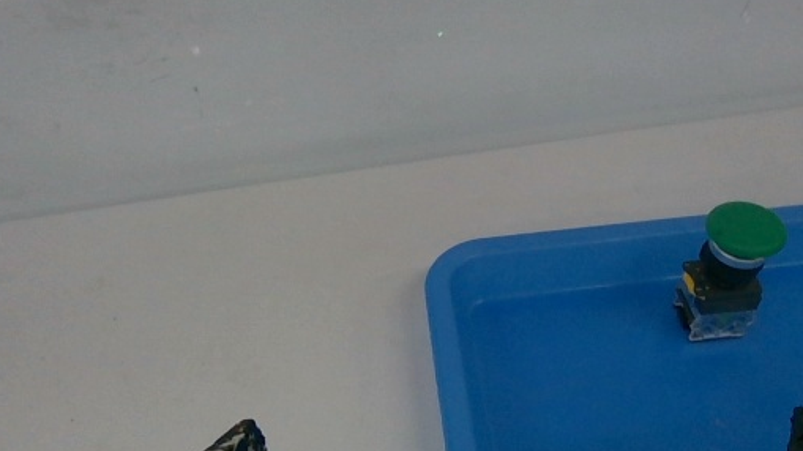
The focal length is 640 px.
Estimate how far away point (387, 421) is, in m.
0.33
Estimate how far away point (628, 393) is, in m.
0.33
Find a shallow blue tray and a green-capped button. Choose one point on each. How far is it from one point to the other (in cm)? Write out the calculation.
Shallow blue tray: at (582, 402), depth ≈ 32.9 cm
Green-capped button: at (748, 232), depth ≈ 30.7 cm
Difference in the image plane ≈ 11.5 cm
Depth difference = 32.9 - 30.7 = 2.2 cm
Total distance = √(difference in the image plane² + depth difference²) = √(11.5² + 2.2²) = 11.7 cm
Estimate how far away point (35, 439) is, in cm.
31.9
